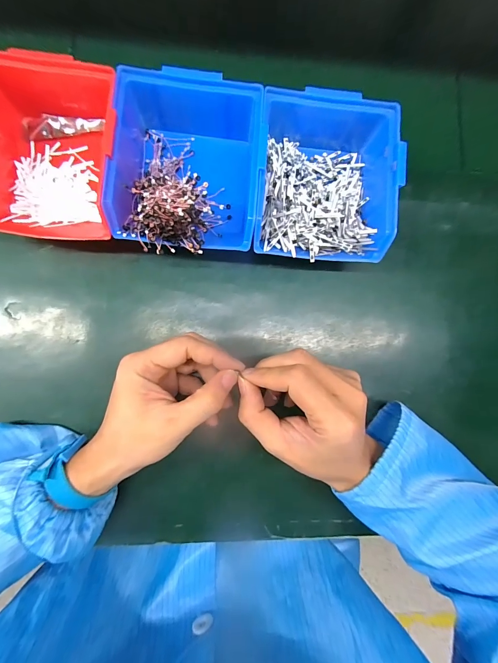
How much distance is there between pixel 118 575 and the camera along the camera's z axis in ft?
1.01

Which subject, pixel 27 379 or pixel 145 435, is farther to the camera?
pixel 27 379

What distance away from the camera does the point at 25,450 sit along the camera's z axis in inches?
10.30

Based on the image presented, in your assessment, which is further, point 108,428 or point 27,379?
point 27,379

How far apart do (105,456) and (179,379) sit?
0.280 ft

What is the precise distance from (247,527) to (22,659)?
0.608 ft

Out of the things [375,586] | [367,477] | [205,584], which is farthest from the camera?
[375,586]

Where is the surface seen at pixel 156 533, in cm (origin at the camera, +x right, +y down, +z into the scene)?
(-8.9, 19.5, 29.0)

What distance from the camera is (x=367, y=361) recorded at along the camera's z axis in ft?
1.04

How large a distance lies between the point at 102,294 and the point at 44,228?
0.07 m

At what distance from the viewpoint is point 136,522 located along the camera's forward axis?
0.29 metres

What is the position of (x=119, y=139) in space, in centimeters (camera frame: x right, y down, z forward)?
(-10.9, -16.2, 25.4)

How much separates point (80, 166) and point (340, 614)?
48.2 centimetres

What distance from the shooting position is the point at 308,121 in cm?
29.5

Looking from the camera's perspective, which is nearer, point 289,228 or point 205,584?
point 289,228

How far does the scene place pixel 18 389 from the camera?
28.9 cm

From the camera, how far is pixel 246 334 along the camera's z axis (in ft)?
1.01

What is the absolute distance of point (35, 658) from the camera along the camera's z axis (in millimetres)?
219

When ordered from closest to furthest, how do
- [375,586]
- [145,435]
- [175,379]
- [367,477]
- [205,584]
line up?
1. [145,435]
2. [367,477]
3. [175,379]
4. [205,584]
5. [375,586]

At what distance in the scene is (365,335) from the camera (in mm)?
323

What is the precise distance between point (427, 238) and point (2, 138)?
1.462 ft

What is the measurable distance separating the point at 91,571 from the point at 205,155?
0.42 metres

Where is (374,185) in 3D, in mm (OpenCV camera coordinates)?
(128, -149, 307)
